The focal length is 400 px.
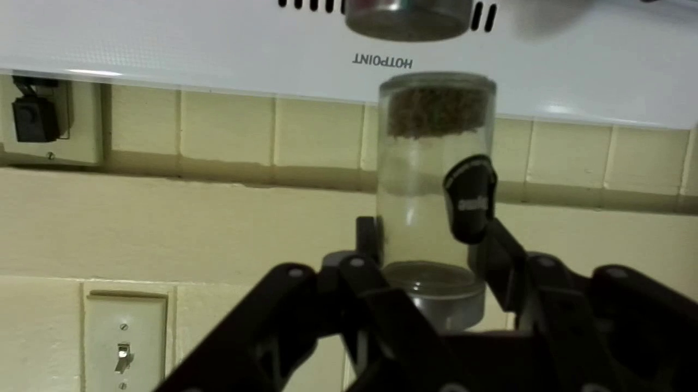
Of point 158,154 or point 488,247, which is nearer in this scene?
point 488,247

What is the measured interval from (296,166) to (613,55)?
283mm

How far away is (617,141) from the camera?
39.8 centimetres

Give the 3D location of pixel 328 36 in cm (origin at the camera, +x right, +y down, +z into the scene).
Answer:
(-1.7, -12.0, 29.5)

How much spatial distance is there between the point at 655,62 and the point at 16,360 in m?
0.627

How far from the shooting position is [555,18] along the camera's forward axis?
308mm

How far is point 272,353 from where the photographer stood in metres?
0.096

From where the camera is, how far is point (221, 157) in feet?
1.201

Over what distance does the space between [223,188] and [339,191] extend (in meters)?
0.102

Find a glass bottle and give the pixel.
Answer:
[420,201]

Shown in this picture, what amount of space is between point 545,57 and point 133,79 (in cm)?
31.9

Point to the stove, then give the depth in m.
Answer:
(240, 51), 0.295 m

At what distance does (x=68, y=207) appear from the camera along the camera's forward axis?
344 mm

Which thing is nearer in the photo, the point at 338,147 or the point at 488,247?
the point at 488,247

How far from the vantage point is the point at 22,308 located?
0.368m

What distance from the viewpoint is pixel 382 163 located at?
6.27 inches

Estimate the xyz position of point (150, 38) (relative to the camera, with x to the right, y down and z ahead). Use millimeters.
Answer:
(-144, -115, 288)

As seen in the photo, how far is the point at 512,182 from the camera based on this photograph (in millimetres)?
395

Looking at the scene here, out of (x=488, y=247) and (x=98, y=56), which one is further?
(x=98, y=56)
